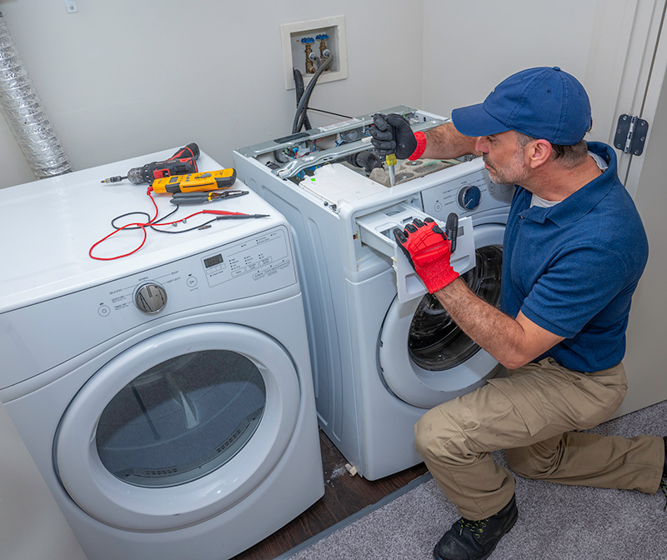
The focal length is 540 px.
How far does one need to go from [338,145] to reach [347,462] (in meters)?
0.97

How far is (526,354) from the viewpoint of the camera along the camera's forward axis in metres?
1.09

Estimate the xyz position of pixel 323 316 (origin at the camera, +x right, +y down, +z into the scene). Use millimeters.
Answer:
(-28, 97, 1450)

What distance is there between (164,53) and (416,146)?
0.78m

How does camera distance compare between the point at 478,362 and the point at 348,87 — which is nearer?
the point at 478,362

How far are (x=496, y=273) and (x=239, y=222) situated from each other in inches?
31.8

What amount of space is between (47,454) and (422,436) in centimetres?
80

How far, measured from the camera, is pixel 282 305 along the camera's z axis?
1170 millimetres

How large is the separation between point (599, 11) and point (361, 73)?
0.83 meters

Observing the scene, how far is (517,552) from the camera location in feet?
4.64

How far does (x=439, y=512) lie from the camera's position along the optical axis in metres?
1.53

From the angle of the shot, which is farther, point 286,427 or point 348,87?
point 348,87

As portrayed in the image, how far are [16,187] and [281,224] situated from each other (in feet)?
2.45

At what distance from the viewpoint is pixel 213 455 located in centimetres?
131

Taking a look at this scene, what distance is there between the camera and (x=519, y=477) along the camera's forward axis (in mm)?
1601

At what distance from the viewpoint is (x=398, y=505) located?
1557 millimetres

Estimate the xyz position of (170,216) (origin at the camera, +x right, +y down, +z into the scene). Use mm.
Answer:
(-359, -140, 1191)

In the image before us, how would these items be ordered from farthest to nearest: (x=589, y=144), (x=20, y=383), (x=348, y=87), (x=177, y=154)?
(x=348, y=87) > (x=177, y=154) > (x=589, y=144) > (x=20, y=383)

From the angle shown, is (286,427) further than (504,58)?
No

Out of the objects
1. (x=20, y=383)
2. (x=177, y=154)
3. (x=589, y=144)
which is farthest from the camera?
(x=177, y=154)

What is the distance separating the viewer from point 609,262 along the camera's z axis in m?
1.03

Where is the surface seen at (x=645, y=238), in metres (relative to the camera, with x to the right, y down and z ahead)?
(0.63, -0.08, 1.10)

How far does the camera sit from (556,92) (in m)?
1.03
